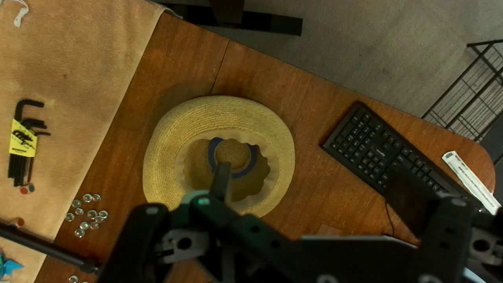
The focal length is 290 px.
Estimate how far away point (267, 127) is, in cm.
57.9
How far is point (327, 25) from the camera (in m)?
1.341
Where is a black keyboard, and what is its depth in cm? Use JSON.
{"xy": [364, 144], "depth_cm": 66.6}
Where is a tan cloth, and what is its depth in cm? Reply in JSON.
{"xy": [72, 52], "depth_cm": 59.7}
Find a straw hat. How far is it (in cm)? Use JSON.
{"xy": [219, 129], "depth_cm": 55.5}
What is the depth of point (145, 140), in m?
0.652
